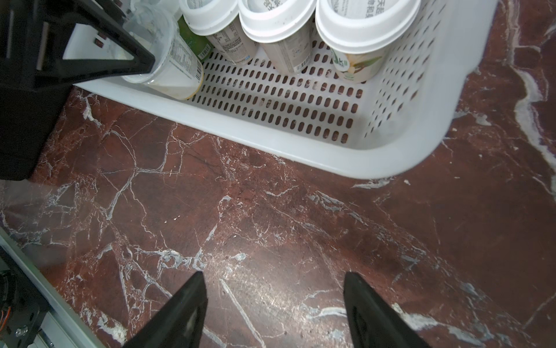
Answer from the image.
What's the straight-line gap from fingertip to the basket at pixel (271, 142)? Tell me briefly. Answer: Around 2.7 inches, I'd say.
